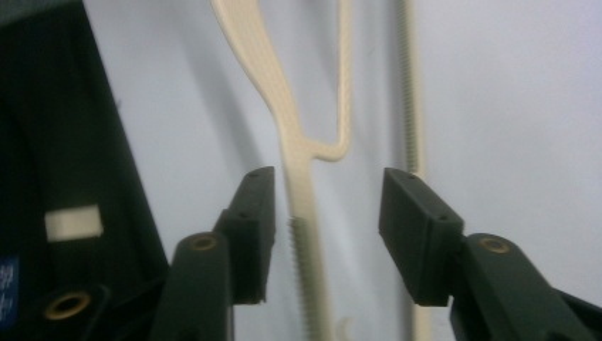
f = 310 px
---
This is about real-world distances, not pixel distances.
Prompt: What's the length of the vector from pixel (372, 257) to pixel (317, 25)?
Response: 141 mm.

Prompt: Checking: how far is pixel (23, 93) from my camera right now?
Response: 267 mm.

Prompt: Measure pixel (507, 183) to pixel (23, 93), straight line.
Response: 375 mm.

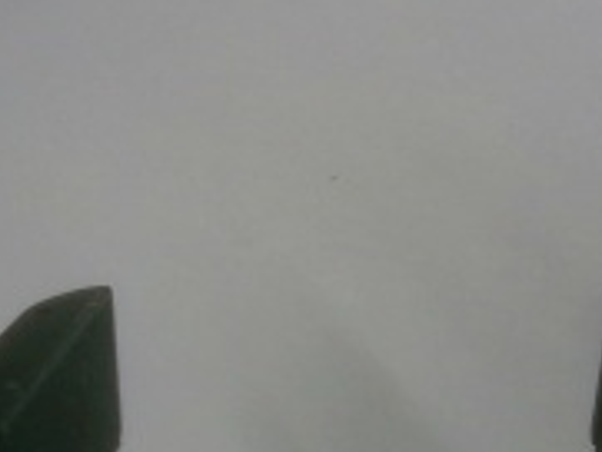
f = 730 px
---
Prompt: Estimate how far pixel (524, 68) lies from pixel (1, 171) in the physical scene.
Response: 179 mm.

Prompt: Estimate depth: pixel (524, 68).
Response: 254 mm.

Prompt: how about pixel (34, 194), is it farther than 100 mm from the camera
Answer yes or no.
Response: Yes.

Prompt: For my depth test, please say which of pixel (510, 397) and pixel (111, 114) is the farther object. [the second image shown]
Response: Pixel (111, 114).

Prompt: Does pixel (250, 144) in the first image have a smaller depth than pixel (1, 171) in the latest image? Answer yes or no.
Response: Yes.

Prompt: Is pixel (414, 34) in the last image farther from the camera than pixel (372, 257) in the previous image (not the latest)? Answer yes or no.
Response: Yes.

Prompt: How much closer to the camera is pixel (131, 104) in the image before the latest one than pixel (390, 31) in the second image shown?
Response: 80 mm.

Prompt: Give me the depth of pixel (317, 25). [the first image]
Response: 191 mm.

